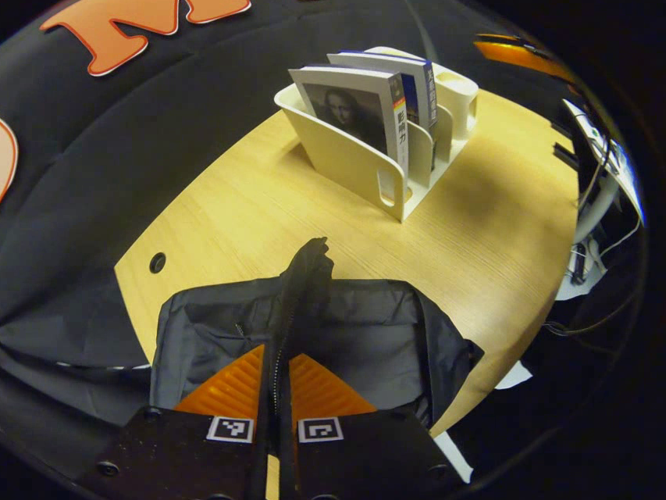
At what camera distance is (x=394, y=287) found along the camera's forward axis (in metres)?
0.312

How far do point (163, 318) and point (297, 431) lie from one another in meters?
0.351

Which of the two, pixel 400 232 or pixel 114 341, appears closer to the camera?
pixel 400 232

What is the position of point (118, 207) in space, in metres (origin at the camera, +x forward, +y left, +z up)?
(0.404, 0.478, 0.117)

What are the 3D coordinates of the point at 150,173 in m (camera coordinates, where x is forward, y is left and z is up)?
(0.422, 0.394, 0.202)

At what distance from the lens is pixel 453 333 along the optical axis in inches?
10.65

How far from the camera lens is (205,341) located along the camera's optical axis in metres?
0.295

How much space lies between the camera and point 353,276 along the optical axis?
0.364 meters

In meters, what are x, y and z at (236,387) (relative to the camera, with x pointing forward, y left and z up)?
(0.086, 0.037, -0.068)

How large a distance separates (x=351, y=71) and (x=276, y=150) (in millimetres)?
347

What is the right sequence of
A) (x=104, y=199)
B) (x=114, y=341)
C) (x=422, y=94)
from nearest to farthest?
(x=422, y=94), (x=104, y=199), (x=114, y=341)

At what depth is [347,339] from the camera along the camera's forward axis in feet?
0.956

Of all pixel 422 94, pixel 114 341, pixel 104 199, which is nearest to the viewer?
pixel 422 94

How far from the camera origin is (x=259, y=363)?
111 millimetres

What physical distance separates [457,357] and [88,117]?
2.344 feet

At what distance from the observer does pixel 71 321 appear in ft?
1.354

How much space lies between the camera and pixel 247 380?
9.4 cm

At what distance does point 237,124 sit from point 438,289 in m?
0.594

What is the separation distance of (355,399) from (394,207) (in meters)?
0.322

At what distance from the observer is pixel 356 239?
39.1 cm

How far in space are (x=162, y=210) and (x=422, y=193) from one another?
1.965 feet

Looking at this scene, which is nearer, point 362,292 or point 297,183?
point 362,292
